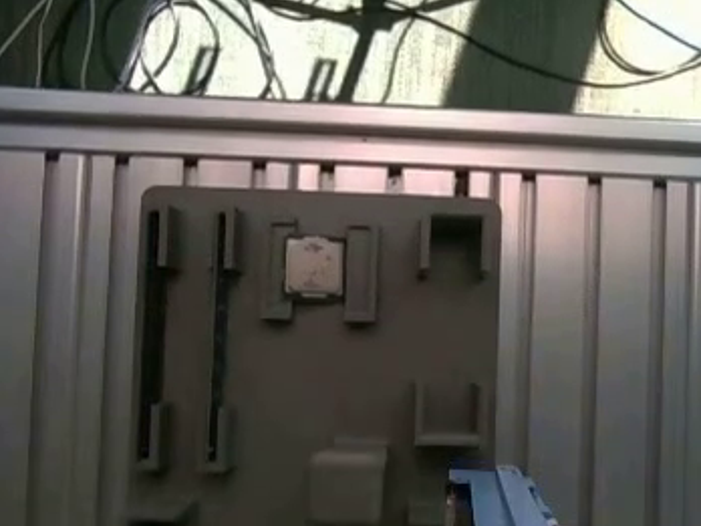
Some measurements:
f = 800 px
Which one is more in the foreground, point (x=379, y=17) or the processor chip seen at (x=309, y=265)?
The processor chip seen at (x=309, y=265) is nearer.

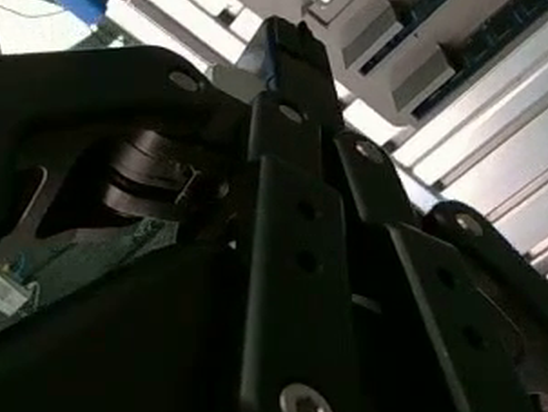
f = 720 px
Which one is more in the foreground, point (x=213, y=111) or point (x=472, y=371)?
Point (x=472, y=371) is nearer.

